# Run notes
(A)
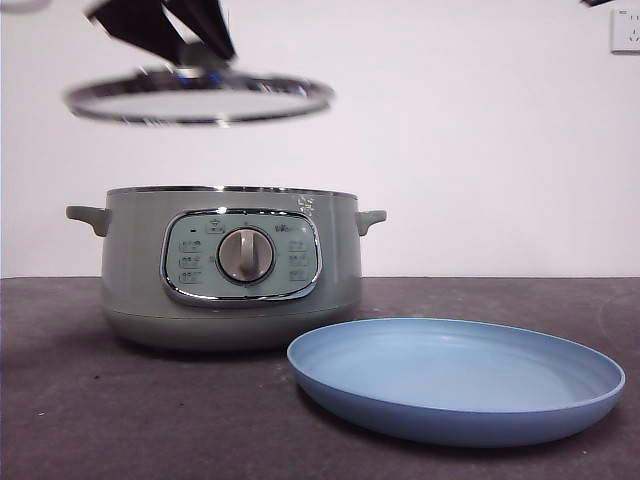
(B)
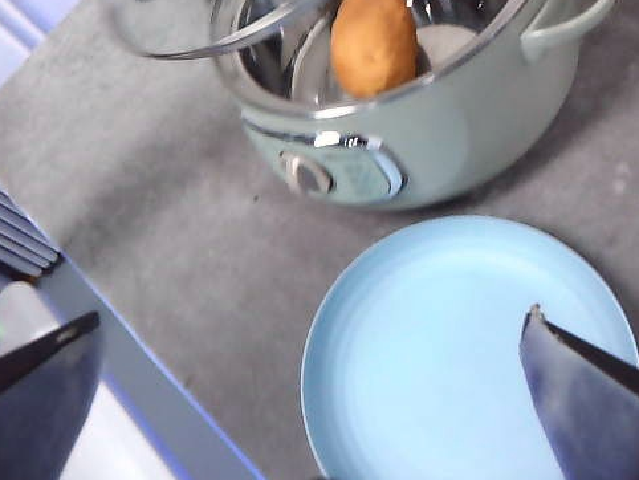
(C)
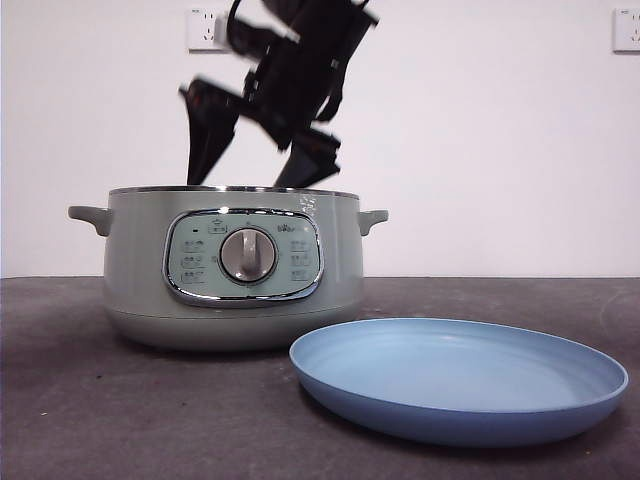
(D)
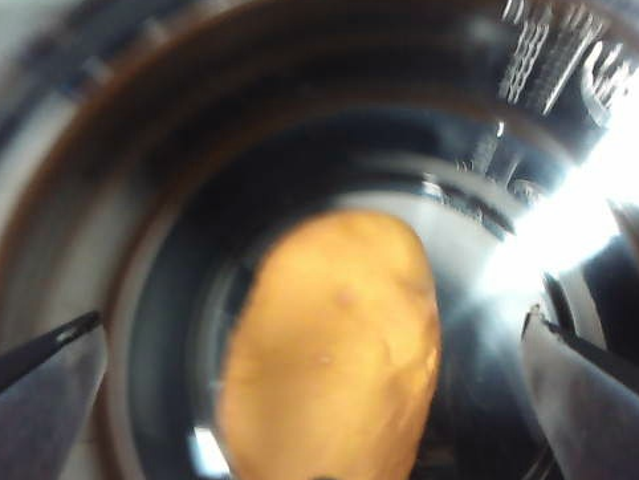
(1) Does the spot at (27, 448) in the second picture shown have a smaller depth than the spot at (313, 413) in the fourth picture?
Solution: Yes.
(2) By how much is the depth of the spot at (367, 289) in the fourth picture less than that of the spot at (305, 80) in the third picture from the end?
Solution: 31.3 cm.
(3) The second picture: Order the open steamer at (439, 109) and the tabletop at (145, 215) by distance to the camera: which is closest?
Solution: The open steamer.
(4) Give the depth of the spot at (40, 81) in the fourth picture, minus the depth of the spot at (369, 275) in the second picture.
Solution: -26.2 cm.
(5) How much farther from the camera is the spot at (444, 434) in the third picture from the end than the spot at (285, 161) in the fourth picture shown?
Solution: 14.3 cm.
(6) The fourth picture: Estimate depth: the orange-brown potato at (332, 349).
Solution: 15.0 cm.
